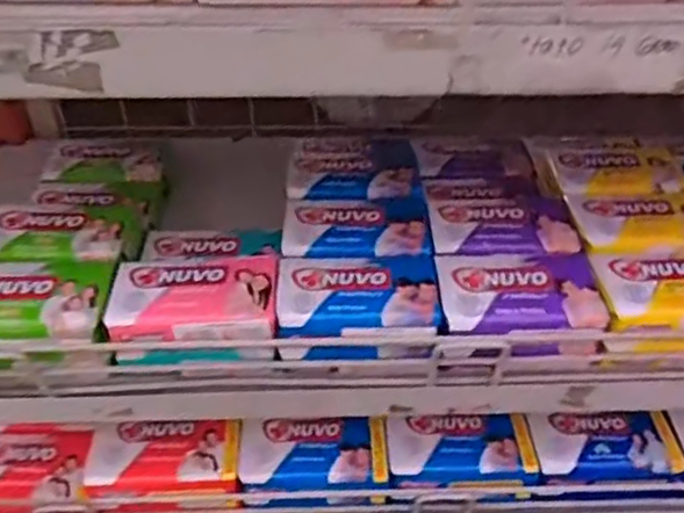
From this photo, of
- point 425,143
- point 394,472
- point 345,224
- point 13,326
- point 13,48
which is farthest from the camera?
point 425,143

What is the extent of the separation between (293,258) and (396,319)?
6.9 centimetres

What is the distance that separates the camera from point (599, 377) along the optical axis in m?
0.391

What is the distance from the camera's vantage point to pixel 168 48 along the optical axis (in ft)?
0.854

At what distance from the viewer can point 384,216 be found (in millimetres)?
411

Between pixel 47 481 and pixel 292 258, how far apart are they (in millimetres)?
232

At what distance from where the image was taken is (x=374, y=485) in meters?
0.452

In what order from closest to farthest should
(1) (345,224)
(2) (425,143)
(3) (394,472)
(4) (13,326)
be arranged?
(4) (13,326), (1) (345,224), (3) (394,472), (2) (425,143)

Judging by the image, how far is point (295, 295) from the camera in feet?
1.197

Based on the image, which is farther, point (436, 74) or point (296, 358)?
point (296, 358)

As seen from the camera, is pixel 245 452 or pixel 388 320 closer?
pixel 388 320

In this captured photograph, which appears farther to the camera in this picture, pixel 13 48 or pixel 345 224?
pixel 345 224

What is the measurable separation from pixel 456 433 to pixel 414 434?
1.22 inches

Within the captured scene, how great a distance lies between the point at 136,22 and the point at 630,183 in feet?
1.022

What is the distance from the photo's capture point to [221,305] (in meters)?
0.361

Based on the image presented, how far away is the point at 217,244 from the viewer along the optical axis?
0.428 m

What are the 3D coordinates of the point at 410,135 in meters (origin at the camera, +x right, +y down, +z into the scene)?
(0.051, -0.090, 0.534)

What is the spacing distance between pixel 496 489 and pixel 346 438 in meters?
0.101

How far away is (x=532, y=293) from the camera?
14.45 inches

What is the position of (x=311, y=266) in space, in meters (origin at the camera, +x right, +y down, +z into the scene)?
(-0.016, 0.005, 0.383)

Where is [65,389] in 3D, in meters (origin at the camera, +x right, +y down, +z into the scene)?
(-0.147, 0.071, 0.383)

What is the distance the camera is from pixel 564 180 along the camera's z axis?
1.447 ft

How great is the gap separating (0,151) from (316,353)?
1.033 feet
